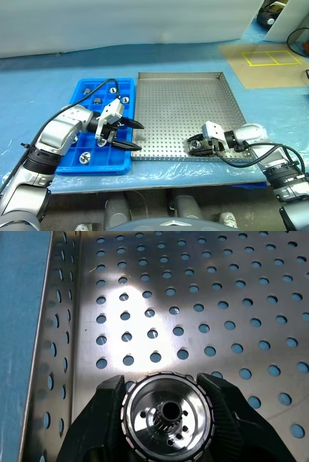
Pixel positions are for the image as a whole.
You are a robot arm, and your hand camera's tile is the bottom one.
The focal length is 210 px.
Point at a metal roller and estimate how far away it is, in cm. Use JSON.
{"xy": [168, 417], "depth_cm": 7.7}
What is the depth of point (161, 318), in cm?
13.3
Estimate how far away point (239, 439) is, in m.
0.062
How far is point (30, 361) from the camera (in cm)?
9.3
